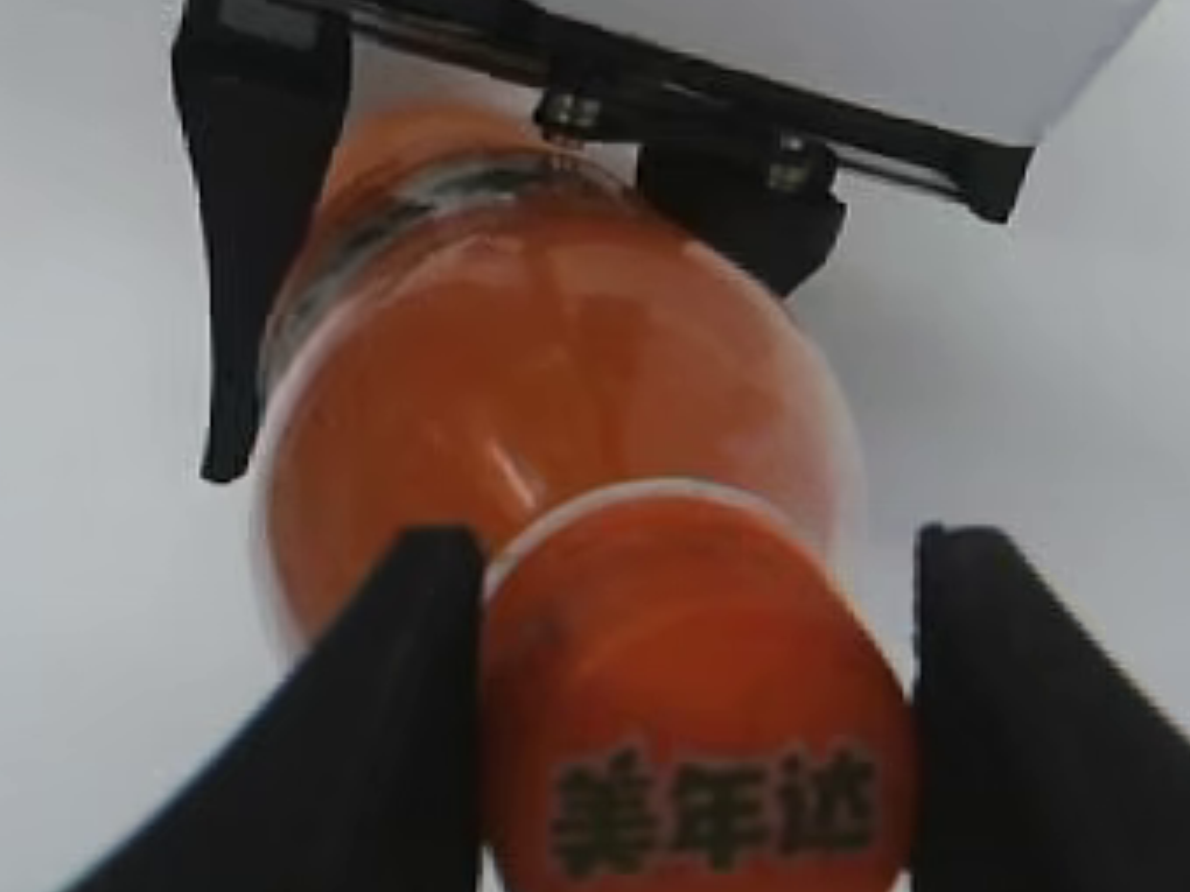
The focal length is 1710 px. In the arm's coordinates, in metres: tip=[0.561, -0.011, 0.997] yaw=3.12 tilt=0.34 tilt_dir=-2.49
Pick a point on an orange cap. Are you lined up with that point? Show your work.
Orange cap: at (694, 718)
Where the gripper would land: (705, 669)
Gap right in the image ≈ -0.004 m
Gap up in the image ≈ 0.002 m
Image right, in the arm's axes = (cos(yaw), sin(yaw)) = (cos(3.12), sin(3.12)) = (-1.000, 0.022)
Image up, in the arm's axes = (-sin(yaw), cos(yaw)) = (-0.022, -1.000)
Move = gap right × image right + gap up × image up = -0.004 × (-1.000, 0.022) + 0.002 × (-0.022, -1.000) = (0.004, -0.002) m
Target = tip + move = (0.561, -0.011) + (0.004, -0.002) = (0.565, -0.013) m
Distance to move = √(0.004² + (-0.002)²) = 0.004 m
Lined up (within 0.02 m)? 0.004 < 0.02, so yes
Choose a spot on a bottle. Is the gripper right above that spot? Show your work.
Bottle: at (509, 355)
Where the gripper would land: (705, 669)
Gap right in the image ≈ -0.007 m
Gap up in the image ≈ 0.014 m
Image right, in the arm's axes = (cos(yaw), sin(yaw)) = (cos(3.12), sin(3.12)) = (-1.000, 0.022)
Image up, in the arm's axes = (-sin(yaw), cos(yaw)) = (-0.022, -1.000)
Move = gap right × image right + gap up × image up = -0.007 × (-1.000, 0.022) + 0.014 × (-0.022, -1.000) = (0.007, -0.014) m
Target = tip + move = (0.561, -0.011) + (0.007, -0.014) = (0.568, -0.025) m
Distance to move = √(0.007² + (-0.014)²) = 0.016 m
Lined up (within 0.02 m)? 0.016 < 0.02, so yes
